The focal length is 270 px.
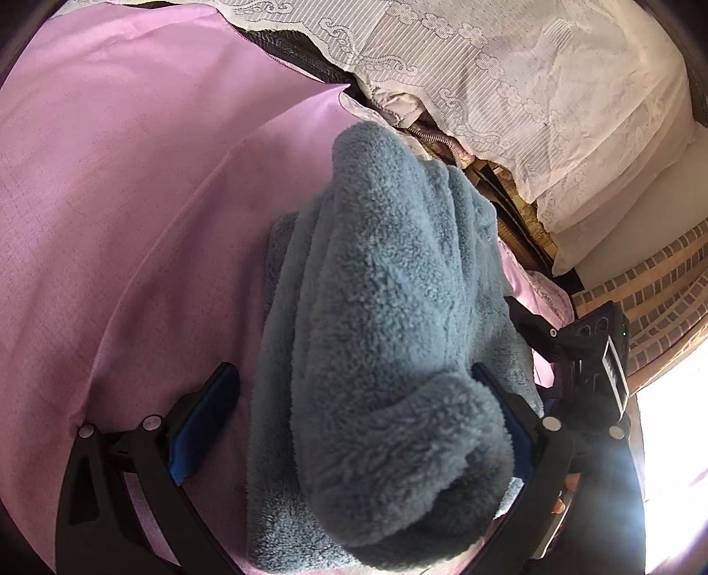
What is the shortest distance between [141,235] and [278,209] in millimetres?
83

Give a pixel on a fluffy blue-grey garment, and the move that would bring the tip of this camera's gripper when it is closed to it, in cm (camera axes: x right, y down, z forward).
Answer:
(380, 319), offset (0.7, -2.8, -6.5)

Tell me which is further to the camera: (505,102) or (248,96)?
(505,102)

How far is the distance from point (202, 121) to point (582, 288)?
3.340ft

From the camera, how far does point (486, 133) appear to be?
1.280 feet

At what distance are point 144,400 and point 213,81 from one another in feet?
0.810

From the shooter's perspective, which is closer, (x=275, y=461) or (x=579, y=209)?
(x=275, y=461)

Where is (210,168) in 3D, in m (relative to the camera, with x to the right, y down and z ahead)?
(-0.084, -0.073, 0.135)

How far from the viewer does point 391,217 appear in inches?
2.95

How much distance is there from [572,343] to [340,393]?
144mm

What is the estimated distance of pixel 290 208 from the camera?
0.163 metres

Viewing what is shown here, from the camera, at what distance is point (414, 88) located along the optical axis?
13.83 inches

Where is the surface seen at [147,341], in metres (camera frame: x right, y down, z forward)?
(-0.073, 0.018, 0.077)

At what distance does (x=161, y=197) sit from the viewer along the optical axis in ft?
0.348

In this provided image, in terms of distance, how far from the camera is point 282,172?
16.5 cm

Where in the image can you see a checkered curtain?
(664, 291)

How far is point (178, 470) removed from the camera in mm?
54

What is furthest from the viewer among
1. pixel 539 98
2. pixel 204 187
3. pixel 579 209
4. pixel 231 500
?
pixel 579 209

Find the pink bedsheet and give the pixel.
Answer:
[110,186]

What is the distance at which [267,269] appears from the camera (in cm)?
12.9
